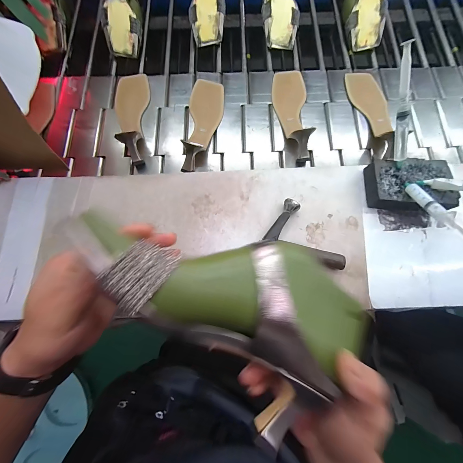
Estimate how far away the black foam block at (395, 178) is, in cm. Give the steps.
Edge pixels: (365, 196), (460, 194)
Physical span ≈ 16.1 cm
Span in the image = sqrt((460 - 365)^2 + (196 - 194)^2) = 95 px
Focal length ≈ 220 px
Distance = focal length * physical span / span in the image = 220 * 16.1 / 95 = 37.3 cm
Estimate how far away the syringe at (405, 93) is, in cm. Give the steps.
Edge pixels: (409, 39), (400, 161)
Physical span ≈ 18.3 cm
Span in the image = sqrt((409 - 400)^2 + (161 - 39)^2) = 122 px
Distance = focal length * physical span / span in the image = 220 * 18.3 / 122 = 33.0 cm
